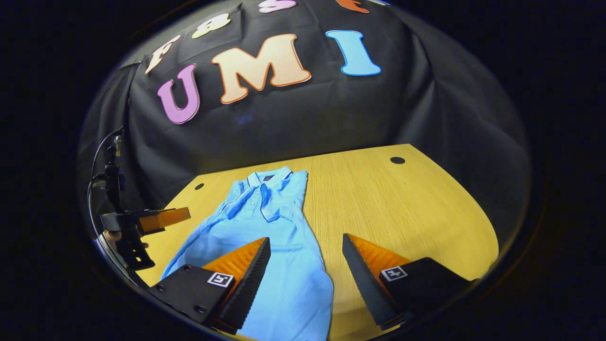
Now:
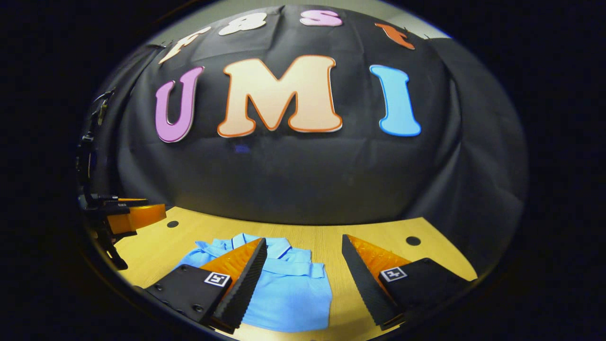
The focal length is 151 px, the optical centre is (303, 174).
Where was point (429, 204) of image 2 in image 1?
[414, 132]
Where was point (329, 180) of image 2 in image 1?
[312, 116]
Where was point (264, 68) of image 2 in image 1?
[242, 52]
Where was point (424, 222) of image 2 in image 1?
[411, 148]
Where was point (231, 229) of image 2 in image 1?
[245, 173]
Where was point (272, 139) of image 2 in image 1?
[263, 96]
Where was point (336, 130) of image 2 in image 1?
[307, 79]
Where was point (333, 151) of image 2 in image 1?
[308, 95]
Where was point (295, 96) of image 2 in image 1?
[271, 65]
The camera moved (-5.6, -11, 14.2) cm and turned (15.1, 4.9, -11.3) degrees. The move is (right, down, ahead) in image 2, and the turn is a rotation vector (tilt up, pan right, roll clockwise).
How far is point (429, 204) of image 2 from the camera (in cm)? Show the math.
Match in image 1: (414, 132)
Lens distortion: too large to triangulate
Depth by eye ≈ 48.8 cm
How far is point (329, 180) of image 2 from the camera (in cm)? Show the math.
Match in image 1: (312, 116)
Lens distortion: too large to triangulate
Depth by eye ≈ 43.1 cm
